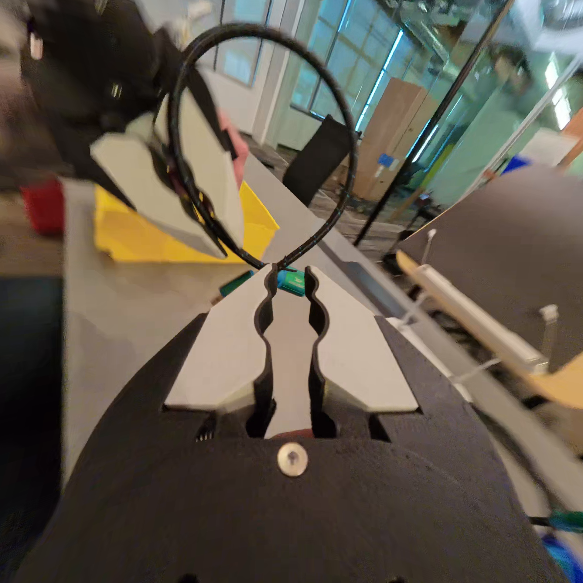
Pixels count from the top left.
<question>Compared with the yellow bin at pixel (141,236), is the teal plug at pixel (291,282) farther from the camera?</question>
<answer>Nope</answer>
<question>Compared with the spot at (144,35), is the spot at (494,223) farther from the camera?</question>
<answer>Yep</answer>
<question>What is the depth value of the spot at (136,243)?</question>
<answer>Approximately 391 mm</answer>
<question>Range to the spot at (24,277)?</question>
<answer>Approximately 341 mm</answer>
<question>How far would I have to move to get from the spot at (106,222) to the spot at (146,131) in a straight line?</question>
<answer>Approximately 256 mm</answer>
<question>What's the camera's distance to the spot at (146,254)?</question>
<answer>Approximately 415 mm</answer>
